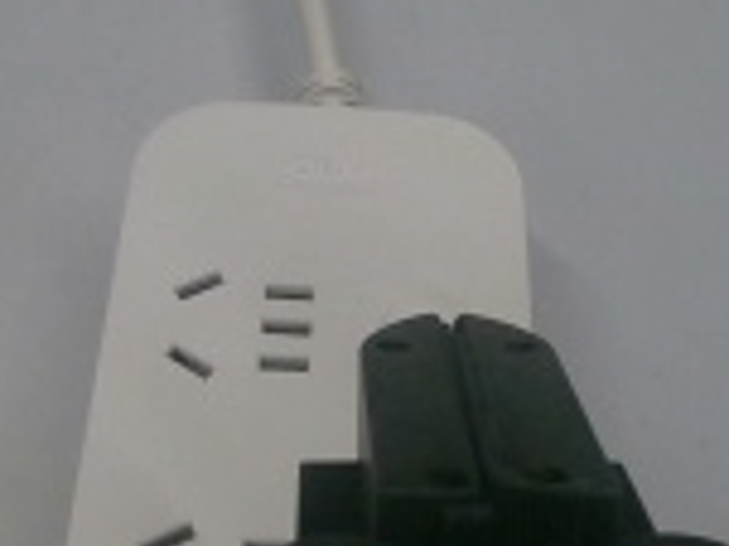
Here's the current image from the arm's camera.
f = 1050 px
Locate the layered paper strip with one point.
Not found
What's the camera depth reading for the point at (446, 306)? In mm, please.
Approximately 166 mm
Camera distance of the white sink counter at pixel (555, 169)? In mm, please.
Not in this picture
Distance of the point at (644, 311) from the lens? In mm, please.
Approximately 207 mm
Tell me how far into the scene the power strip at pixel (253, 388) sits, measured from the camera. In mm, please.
Approximately 156 mm
